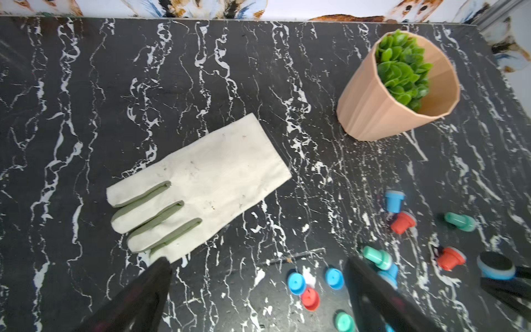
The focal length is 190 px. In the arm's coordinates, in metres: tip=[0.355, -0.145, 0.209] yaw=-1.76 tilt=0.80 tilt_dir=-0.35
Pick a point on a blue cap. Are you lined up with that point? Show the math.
Blue cap: at (334, 275)
Where the gripper would land if lowered vertically: (238, 240)
Error right in the image ~ 0.150 m
Error up in the image ~ -0.049 m
Image right, in the arm's axes = (cos(yaw), sin(yaw)) = (cos(-1.76), sin(-1.76)) = (-0.188, -0.982)
Image up, in the arm's axes = (-sin(yaw), cos(yaw)) = (0.982, -0.188)
Move = error right * image right + error up * image up = 0.150 * (-0.188, -0.982) + (-0.049) * (0.982, -0.188) = (-0.076, -0.138) m
New position = tip + move = (0.355, -0.145) + (-0.076, -0.138) = (0.279, -0.283) m
Length of the move = sqrt((-0.076)**2 + (-0.138)**2) = 0.158 m
Lined up (within 0.02 m)? 0.158 >= 0.02, so no
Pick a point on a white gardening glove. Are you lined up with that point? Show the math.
White gardening glove: at (216, 176)
Where the gripper would land if lowered vertically: (238, 240)
Error right in the image ~ -0.038 m
Error up in the image ~ 0.088 m
Image right, in the arm's axes = (cos(yaw), sin(yaw)) = (cos(-1.76), sin(-1.76)) = (-0.188, -0.982)
Image up, in the arm's axes = (-sin(yaw), cos(yaw)) = (0.982, -0.188)
Move = error right * image right + error up * image up = -0.038 * (-0.188, -0.982) + 0.088 * (0.982, -0.188) = (0.094, 0.021) m
New position = tip + move = (0.355, -0.145) + (0.094, 0.021) = (0.449, -0.124) m
Length of the move = sqrt(0.094**2 + 0.021**2) = 0.096 m
Lined up (within 0.02 m)? 0.096 >= 0.02, so no
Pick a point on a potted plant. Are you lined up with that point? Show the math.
Potted plant: at (380, 108)
Where the gripper would land if lowered vertically: (238, 240)
Error right in the image ~ 0.188 m
Error up in the image ~ 0.166 m
Image right, in the arm's axes = (cos(yaw), sin(yaw)) = (cos(-1.76), sin(-1.76)) = (-0.188, -0.982)
Image up, in the arm's axes = (-sin(yaw), cos(yaw)) = (0.982, -0.188)
Move = error right * image right + error up * image up = 0.188 * (-0.188, -0.982) + 0.166 * (0.982, -0.188) = (0.128, -0.216) m
New position = tip + move = (0.355, -0.145) + (0.128, -0.216) = (0.483, -0.361) m
Length of the move = sqrt(0.128**2 + (-0.216)**2) = 0.251 m
Lined up (within 0.02 m)? 0.251 >= 0.02, so no
